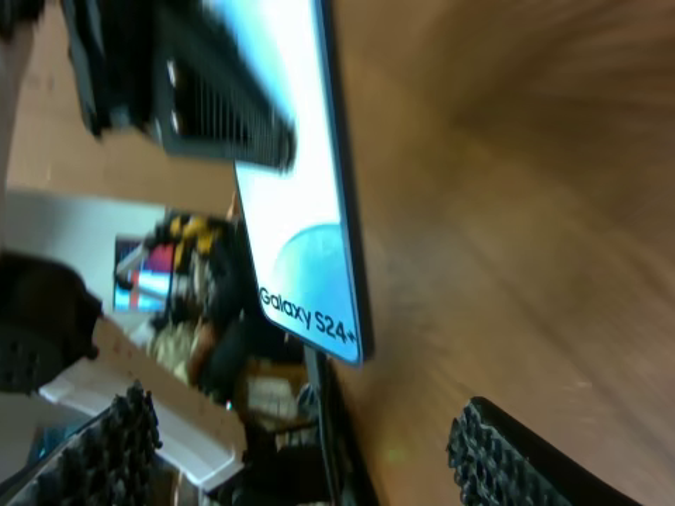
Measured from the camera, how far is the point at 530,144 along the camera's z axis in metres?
0.325

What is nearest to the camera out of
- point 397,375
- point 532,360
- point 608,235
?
point 608,235

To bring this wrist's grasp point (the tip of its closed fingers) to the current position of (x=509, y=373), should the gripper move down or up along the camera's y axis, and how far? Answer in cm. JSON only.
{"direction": "down", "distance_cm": 5.0}

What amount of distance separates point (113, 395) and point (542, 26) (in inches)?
17.07

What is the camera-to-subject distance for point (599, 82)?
0.913 feet

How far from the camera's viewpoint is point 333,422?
1.815ft

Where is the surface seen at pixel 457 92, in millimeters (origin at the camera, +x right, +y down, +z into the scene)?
(108, -145, 414)

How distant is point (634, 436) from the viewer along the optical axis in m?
0.239

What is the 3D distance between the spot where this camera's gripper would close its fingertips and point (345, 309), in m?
0.075

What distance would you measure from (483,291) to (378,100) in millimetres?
314

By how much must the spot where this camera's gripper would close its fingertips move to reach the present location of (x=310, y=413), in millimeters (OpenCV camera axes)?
(-31, 171, 485)

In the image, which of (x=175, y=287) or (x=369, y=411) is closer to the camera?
(x=369, y=411)

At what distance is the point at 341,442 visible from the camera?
52.9cm

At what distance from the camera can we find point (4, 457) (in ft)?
11.675

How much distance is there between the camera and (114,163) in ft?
2.697

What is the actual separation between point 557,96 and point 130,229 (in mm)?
3713

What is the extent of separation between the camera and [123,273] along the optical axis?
2410mm

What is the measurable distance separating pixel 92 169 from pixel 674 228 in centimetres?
85.9

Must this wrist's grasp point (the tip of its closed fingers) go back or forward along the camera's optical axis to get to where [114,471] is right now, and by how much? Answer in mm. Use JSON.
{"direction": "back", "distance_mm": 24}

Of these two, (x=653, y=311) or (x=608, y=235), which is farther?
(x=608, y=235)

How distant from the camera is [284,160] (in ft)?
0.546

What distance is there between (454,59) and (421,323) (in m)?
0.248

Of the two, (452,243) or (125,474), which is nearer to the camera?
(125,474)

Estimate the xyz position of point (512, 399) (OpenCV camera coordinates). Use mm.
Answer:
(121, 102, 320)

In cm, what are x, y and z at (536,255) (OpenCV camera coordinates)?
(13.4, 0.1, 31.2)

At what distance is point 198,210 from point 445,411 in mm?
659

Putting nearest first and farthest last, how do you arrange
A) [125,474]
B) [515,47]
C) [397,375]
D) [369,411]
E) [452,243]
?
1. [125,474]
2. [515,47]
3. [452,243]
4. [397,375]
5. [369,411]
